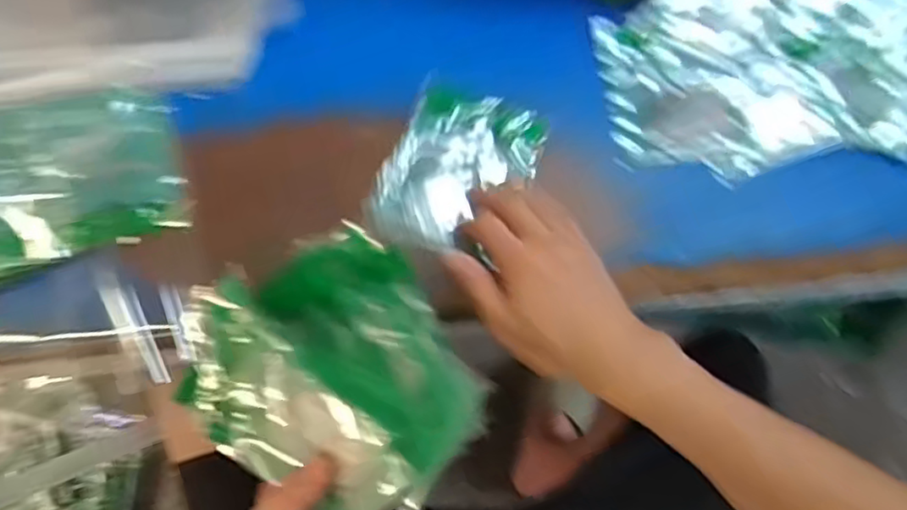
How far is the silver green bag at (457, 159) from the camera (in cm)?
50.7
